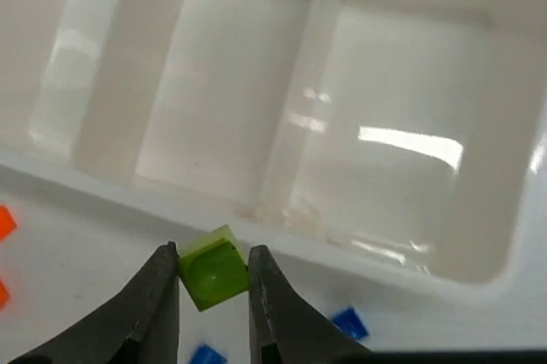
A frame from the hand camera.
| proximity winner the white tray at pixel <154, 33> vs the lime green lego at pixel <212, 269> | The lime green lego |
